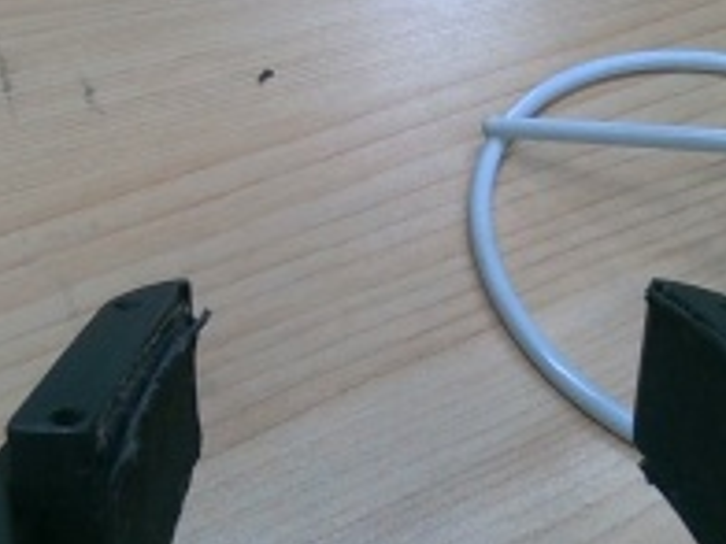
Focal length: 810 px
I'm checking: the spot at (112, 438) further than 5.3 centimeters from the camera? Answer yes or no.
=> yes
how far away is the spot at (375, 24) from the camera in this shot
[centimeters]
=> The spot at (375, 24) sits about 24.7 centimeters away.
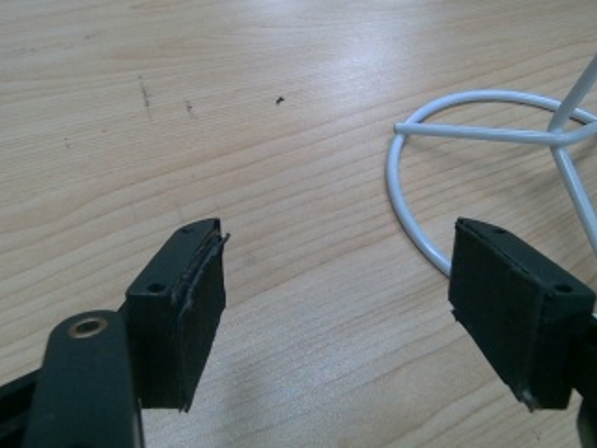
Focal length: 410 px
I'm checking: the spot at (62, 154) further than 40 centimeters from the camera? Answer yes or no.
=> no
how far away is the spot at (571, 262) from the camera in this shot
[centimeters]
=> The spot at (571, 262) sits about 17.0 centimeters away.
